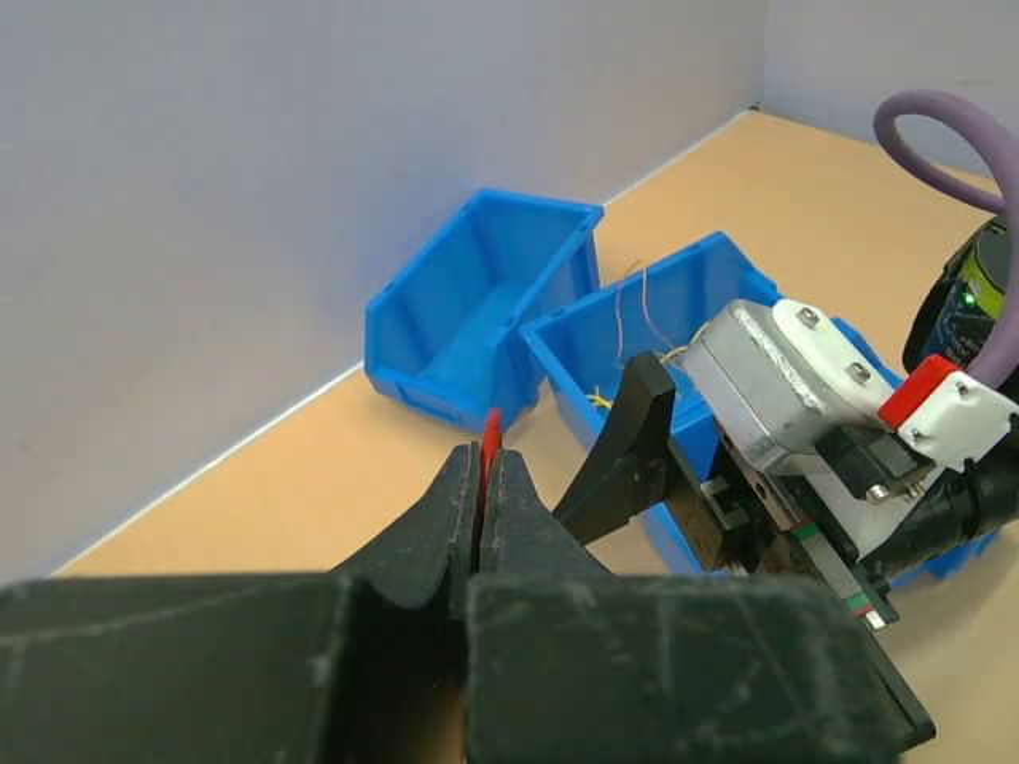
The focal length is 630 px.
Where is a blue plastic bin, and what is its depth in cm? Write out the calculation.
Location: (448, 354)
Opposite edges: (421, 411), (536, 198)
Size in pixels = sqrt((536 - 421)^2 + (411 - 198)^2) = 242 px
Real size ≈ 24.8 cm
Distance from the camera = focal length * real size / size in pixels = 630 * 24.8 / 242 = 64.6 cm
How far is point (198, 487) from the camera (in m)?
0.63
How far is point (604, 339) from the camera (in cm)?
56.1
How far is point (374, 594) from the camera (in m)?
0.04
